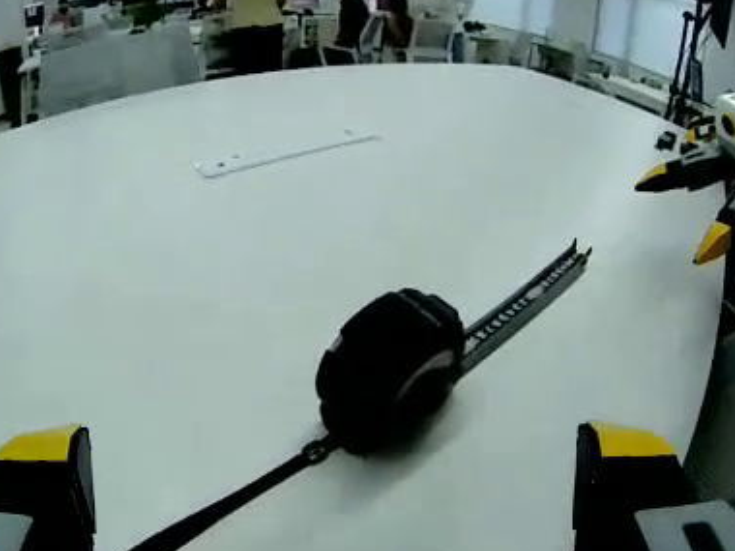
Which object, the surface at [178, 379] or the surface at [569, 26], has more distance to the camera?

surface at [569, 26]

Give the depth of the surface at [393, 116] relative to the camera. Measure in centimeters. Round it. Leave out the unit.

74

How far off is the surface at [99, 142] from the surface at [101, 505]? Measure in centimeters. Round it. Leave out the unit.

64

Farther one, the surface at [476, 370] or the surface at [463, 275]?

surface at [463, 275]

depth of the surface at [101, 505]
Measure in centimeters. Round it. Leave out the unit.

17

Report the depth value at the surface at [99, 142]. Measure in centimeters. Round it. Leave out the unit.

58

